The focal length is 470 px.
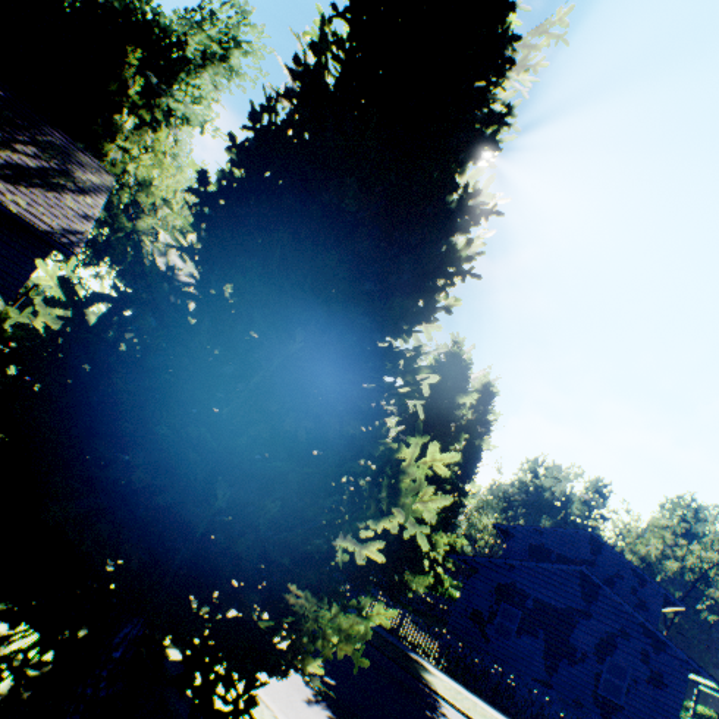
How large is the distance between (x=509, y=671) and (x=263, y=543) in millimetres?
22042

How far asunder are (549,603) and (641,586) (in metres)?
11.7

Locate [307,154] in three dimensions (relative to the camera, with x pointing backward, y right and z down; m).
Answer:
(-7.19, -0.75, -3.06)

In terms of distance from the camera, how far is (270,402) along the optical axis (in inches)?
250

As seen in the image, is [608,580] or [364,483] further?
[608,580]

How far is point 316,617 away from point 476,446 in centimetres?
4702

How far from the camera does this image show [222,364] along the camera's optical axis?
6610 mm

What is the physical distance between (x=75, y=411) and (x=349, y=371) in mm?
3168

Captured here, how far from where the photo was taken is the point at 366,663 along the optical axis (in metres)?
5.81

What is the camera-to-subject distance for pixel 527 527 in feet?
106

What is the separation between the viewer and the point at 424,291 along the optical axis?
24.3 ft

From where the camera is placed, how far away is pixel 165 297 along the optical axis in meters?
6.51

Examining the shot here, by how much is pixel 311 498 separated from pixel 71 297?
382cm

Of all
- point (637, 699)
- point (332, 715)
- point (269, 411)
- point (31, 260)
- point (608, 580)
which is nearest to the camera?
point (269, 411)

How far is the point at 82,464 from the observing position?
603 centimetres

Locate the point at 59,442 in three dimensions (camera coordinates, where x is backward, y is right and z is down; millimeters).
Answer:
(-5274, -3167, 889)

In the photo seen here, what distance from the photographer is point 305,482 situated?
641cm

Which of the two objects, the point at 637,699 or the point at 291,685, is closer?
the point at 291,685

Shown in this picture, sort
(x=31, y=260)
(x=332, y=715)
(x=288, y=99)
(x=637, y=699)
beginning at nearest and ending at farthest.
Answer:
(x=288, y=99)
(x=332, y=715)
(x=31, y=260)
(x=637, y=699)

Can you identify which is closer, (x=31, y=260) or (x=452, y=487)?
(x=31, y=260)

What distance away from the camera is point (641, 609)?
28.1 m

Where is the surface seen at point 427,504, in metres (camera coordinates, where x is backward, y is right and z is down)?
(-7.26, 1.09, 2.27)

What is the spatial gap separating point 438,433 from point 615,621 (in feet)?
39.2
